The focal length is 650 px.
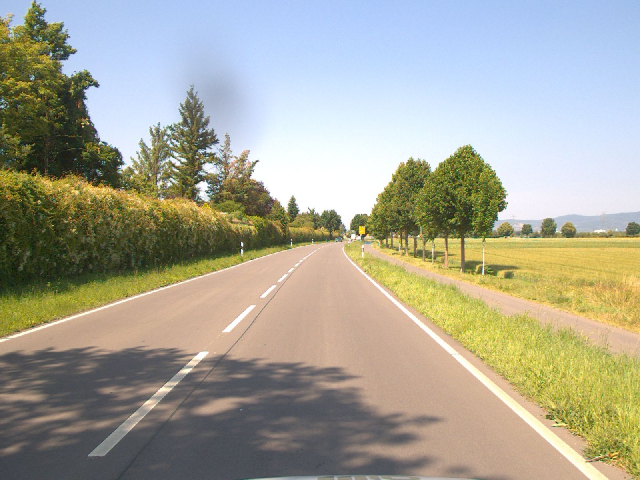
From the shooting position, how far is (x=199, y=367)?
302 inches

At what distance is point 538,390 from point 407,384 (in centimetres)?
132

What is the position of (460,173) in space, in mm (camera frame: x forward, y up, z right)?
(44717, 4426, 9758)

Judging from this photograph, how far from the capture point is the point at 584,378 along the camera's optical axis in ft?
17.5

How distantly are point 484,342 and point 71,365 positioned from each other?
5.35 metres

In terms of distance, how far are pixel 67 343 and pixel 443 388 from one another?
5734mm

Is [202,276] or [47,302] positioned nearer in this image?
[47,302]

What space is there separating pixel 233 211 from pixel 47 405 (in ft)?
182

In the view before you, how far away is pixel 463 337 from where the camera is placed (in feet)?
32.1

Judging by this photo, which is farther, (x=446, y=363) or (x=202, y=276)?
(x=202, y=276)

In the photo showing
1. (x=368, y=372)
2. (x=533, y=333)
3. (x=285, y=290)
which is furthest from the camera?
(x=285, y=290)

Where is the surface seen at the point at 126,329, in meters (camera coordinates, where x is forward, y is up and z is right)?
(10.84, -1.42, -3.23)

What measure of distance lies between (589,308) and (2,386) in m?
17.2

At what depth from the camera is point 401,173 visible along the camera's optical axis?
76.1 metres

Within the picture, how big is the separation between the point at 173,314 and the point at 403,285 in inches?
295

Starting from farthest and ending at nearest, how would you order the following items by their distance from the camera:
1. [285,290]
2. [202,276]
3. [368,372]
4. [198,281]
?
1. [202,276]
2. [198,281]
3. [285,290]
4. [368,372]

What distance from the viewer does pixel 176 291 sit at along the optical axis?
18.7m

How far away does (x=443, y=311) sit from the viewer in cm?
1220

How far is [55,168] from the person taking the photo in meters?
30.4

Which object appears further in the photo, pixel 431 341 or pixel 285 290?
pixel 285 290

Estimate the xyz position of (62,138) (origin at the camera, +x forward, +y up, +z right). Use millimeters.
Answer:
(30649, 4562, -12121)

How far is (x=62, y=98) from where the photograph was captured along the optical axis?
30336 mm

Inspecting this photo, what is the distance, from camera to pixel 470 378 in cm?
711
